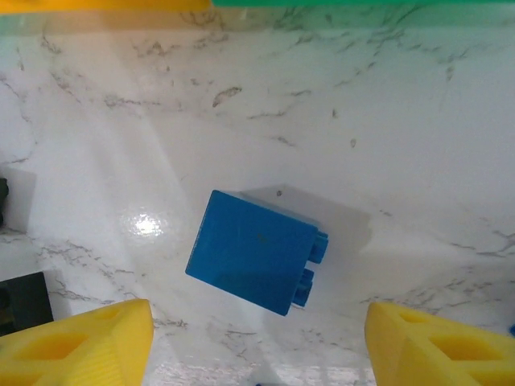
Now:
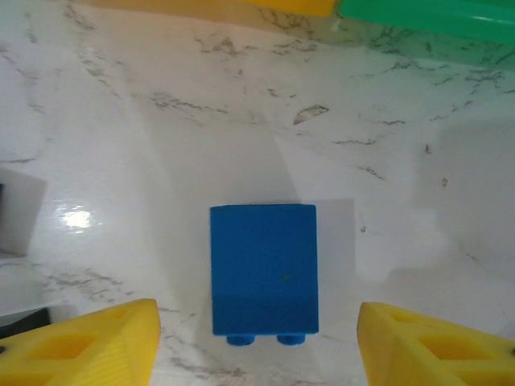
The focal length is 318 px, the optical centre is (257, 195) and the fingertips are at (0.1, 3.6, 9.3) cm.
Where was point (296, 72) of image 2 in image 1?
[213, 61]
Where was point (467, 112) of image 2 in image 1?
[370, 74]
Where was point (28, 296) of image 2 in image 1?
[28, 263]
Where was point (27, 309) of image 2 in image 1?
[28, 273]
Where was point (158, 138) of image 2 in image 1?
[110, 132]
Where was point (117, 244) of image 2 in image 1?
[87, 219]
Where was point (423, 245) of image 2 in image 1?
[337, 205]
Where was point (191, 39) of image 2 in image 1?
[129, 48]
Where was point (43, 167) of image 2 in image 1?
[33, 164]
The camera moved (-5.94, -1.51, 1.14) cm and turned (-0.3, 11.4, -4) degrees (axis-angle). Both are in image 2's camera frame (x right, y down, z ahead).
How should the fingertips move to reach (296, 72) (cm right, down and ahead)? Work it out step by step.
Match in image 1: (213, 61)
Lens distortion: small
Without the rotation = (213, 61) rotated by (0.3, -11.4, 4) degrees = (156, 48)
Shift in x = 156 - 296 = -140 px
Pixels from centre = 156 - 257 = -101 px
Depth = (focal length * move right - pixels from centre * move ahead) / shift = (318 * (-5.94) - (-101) * 1.14) / (-140) = (-1888.92 - (-115.14)) / (-140) = -1773.78 / (-140) = 12.7 cm
Right of the camera = (x - centre x) * depth / focal length = (296 - 257) * 12.7 / 318 = 1.6 cm
Down from the camera = (y - centre y) * depth / focal length = (72 - 195) * 12.7 / 318 = -4.9 cm
Offset = (right, down, depth) - fingertips = (1.6, -4.9, 12.7) - (0.1, 3.6, 9.3) = (1.5, -8.5, 3.4) cm
Between the fingers? no
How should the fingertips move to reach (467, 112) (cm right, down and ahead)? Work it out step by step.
Match in image 1: (370, 74)
Lens distortion: small
Without the rotation = (370, 74) rotated by (0.3, -11.4, 4) degrees = (310, 84)
Shift in x = 310 - 467 = -157 px
Pixels from centre = 310 - 257 = 53 px
Depth = (focal length * move right - pixels from centre * move ahead) / shift = (318 * (-5.94) - 53 * 1.14) / (-157) = (-1888.92 - 60.42) / (-157) = -1949.34 / (-157) = 12.4 cm
Right of the camera = (x - centre x) * depth / focal length = (467 - 257) * 12.4 / 318 = 8.2 cm
Down from the camera = (y - centre y) * depth / focal length = (112 - 195) * 12.4 / 318 = -3.2 cm
Offset = (right, down, depth) - fingertips = (8.2, -3.2, 12.4) - (0.1, 3.6, 9.3) = (8.1, -6.8, 3.1) cm
Between the fingers? no
